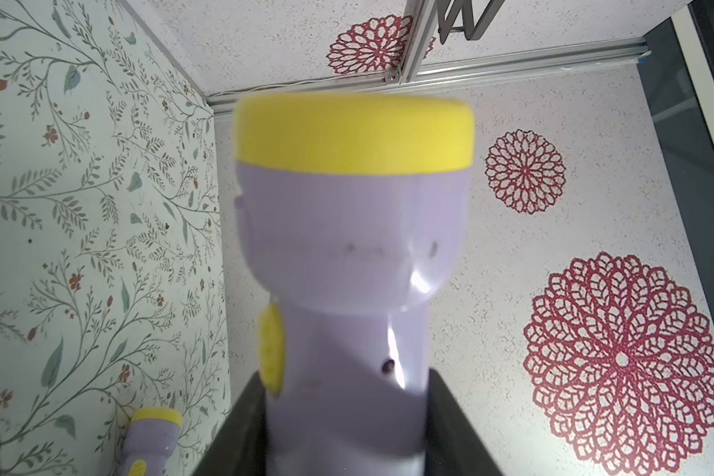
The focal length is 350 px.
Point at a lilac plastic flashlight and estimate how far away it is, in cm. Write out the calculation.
Position in the image: (155, 424)
Opposite edges: (123, 452), (165, 463)
Span in pixels = sqrt((165 - 123)^2 + (463 - 452)^2) = 43 px
Real span ≈ 3.7 cm
Depth = focal length * real span / span in pixels = 350 * 3.7 / 43 = 30.1 cm
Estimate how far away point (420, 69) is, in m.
0.760
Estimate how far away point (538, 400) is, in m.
0.689
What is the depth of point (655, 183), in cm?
77.2
